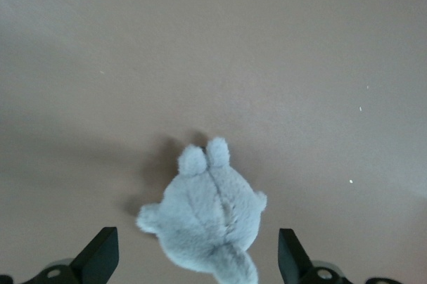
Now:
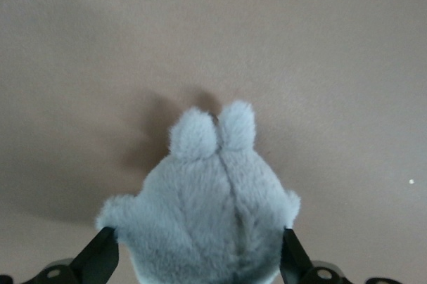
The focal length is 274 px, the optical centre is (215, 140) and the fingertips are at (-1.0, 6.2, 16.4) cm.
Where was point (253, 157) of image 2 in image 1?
[229, 170]
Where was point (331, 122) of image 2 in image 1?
[286, 145]
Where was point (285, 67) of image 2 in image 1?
[249, 112]
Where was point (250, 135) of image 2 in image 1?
[226, 157]
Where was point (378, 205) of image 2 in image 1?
[329, 200]
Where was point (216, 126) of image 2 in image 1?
[205, 154]
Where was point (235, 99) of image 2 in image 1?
[216, 136]
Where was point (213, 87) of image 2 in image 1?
[203, 129]
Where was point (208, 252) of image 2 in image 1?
[208, 225]
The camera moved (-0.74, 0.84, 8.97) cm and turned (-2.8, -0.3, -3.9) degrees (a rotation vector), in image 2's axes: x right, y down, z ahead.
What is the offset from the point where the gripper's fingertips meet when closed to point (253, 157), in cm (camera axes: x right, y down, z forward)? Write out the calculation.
Same point in image 1: (229, 170)
Lens distortion: small
Without the rotation = (229, 170) rotated by (2.8, 0.3, 3.9) degrees = (229, 157)
Parallax in x = 229 − 253 = -24 px
Pixels from centre = 229 − 215 = 14 px
Depth = (focal length × move right − pixels from centre × move ahead) ÷ parallax = (274 × (-0.74) − 14 × 8.97) ÷ (-24) = (-202.76 − 125.58) ÷ (-24) = -328.34 ÷ (-24) = 13.7 cm
Right of the camera = (x − centre x) × depth ÷ focal length = (253 − 215) × 13.7 ÷ 274 = 1.9 cm
Down from the camera = (y − centre y) × depth ÷ focal length = (157 − 140) × 13.7 ÷ 274 = 0.8 cm
From the fingertips = (right, down, depth) − fingertips = (1.9, 0.8, 13.7) − (-1.0, 6.2, 16.4) = (2.9, -5.4, -2.7) cm
Would the fingertips close on that exact spot? no
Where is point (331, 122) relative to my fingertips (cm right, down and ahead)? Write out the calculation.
Same point in image 1: (286, 145)
Lens distortion: small
Without the rotation = (286, 145) rotated by (2.8, 0.3, 3.9) degrees = (287, 136)
Parallax in x = 287 − 331 = -44 px
Pixels from centre = 287 − 215 = 72 px
Depth = (focal length × move right − pixels from centre × move ahead) ÷ parallax = (274 × (-0.74) − 72 × 8.97) ÷ (-44) = (-202.76 − 645.84) ÷ (-44) = -848.6 ÷ (-44) = 19.3 cm
Right of the camera = (x − centre x) × depth ÷ focal length = (331 − 215) × 19.3 ÷ 274 = 8.2 cm
Down from the camera = (y − centre y) × depth ÷ focal length = (122 − 140) × 19.3 ÷ 274 = -1.3 cm
From the fingertips = (right, down, depth) − fingertips = (8.2, -1.3, 19.3) − (-1.0, 6.2, 16.4) = (9.2, -7.5, 2.9) cm
Would the fingertips close on that exact spot? no
